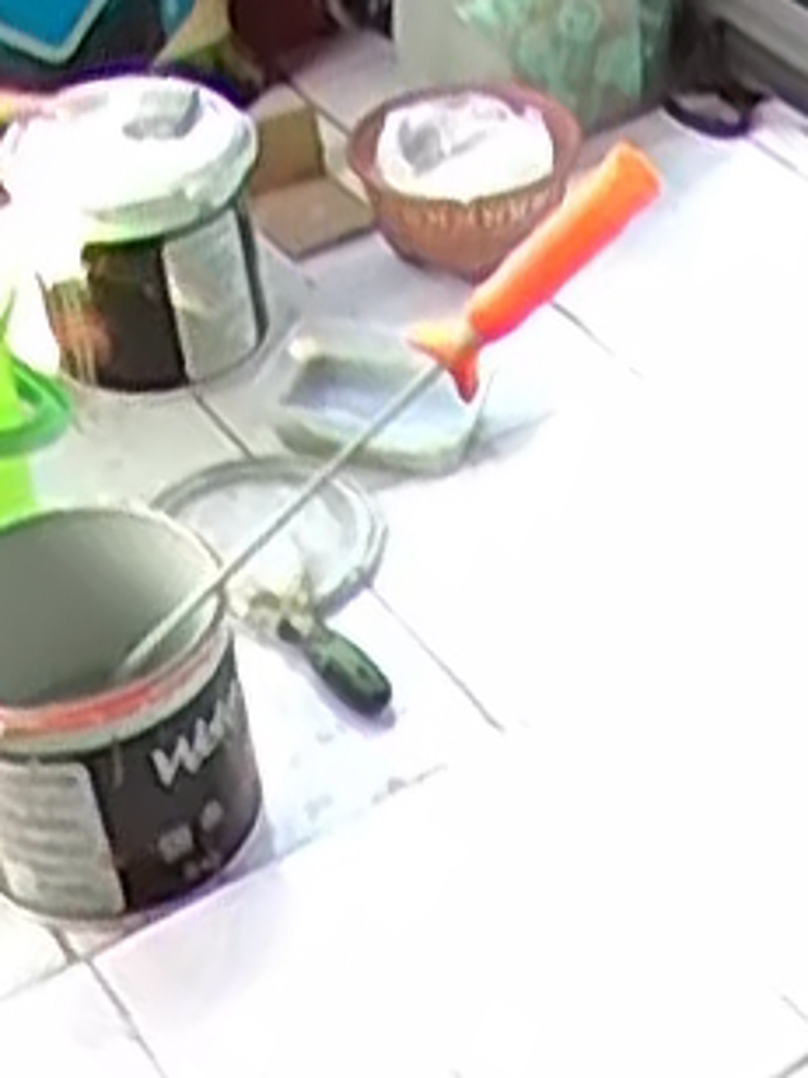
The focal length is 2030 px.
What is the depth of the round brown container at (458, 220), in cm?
183.4
